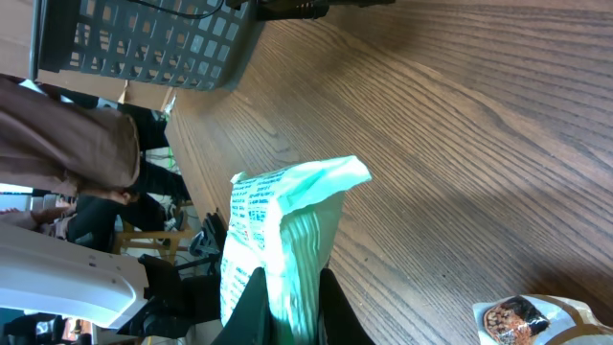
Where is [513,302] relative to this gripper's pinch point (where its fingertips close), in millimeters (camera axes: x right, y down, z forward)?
(135, 50, 103)

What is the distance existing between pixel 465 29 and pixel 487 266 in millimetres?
198

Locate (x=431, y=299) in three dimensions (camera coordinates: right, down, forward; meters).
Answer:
(0.108, 0.109, 0.262)

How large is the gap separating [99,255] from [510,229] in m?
0.40

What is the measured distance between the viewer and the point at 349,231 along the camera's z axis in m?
0.34

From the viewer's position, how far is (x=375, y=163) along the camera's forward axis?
1.050ft

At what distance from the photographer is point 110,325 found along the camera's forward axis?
357 millimetres

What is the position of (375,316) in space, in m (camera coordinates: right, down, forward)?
(0.070, 0.141, 0.300)

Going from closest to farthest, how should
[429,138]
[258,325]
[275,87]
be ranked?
1. [258,325]
2. [429,138]
3. [275,87]

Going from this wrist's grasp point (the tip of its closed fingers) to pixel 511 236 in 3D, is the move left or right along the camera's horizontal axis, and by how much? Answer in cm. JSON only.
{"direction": "right", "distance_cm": 15.2}

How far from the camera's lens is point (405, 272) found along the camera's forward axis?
0.28 meters

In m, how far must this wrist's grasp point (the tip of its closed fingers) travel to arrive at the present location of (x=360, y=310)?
0.25

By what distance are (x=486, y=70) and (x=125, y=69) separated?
1.545 feet

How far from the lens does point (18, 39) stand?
0.65 meters

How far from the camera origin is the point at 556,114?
0.21 meters

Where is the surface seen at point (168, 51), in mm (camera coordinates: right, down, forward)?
(-207, -182, 470)

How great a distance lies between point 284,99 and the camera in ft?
1.48

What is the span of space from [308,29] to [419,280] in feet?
1.13

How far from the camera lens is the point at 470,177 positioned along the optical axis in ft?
0.82

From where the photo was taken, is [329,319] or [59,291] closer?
[329,319]

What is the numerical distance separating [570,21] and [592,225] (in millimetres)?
139

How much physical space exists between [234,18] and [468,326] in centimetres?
48.9

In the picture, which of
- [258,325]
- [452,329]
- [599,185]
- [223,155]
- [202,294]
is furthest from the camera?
[223,155]

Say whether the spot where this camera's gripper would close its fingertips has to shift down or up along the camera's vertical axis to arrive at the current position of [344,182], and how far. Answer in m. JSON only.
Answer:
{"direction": "up", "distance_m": 0.031}

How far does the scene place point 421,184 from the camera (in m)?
0.28

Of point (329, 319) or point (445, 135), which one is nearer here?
point (329, 319)

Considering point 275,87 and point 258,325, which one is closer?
point 258,325
